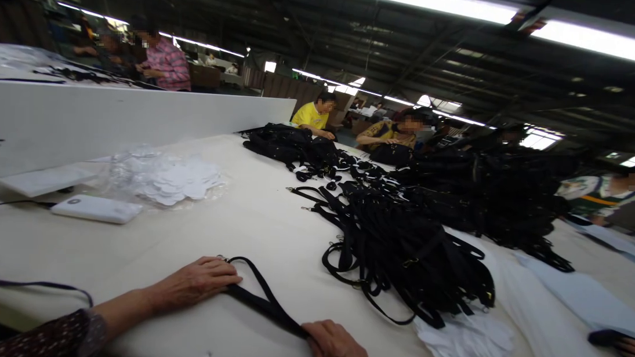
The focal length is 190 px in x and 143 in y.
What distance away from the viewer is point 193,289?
0.974 feet

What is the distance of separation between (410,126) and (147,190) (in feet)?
5.792

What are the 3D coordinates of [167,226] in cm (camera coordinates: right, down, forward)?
(-38.3, 16.2, 43.3)

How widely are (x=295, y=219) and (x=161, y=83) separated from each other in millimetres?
2461

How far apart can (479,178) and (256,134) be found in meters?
1.142

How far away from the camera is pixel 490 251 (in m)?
0.811

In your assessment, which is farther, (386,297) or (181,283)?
(386,297)

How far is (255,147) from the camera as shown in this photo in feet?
3.323

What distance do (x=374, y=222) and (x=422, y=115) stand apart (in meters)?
1.313

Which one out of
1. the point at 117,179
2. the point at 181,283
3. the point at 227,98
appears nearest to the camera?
the point at 181,283

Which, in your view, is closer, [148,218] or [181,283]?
[181,283]

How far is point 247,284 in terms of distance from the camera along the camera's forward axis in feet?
1.239

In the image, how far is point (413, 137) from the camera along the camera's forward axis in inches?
67.68

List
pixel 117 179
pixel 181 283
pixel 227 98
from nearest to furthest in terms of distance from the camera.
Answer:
pixel 181 283 < pixel 117 179 < pixel 227 98

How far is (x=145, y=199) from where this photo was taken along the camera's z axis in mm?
481

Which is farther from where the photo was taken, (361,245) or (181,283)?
(361,245)

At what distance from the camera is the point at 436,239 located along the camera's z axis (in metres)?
0.546

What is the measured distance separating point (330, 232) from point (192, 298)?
41.5 centimetres

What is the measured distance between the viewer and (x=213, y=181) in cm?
63.9

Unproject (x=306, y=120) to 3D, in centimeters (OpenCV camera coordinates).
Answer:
(-11.5, -74.6, 181.8)

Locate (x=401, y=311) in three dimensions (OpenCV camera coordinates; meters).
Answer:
(0.195, 0.414, 0.440)

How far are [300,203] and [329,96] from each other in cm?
157.6

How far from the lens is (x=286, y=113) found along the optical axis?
1573 mm
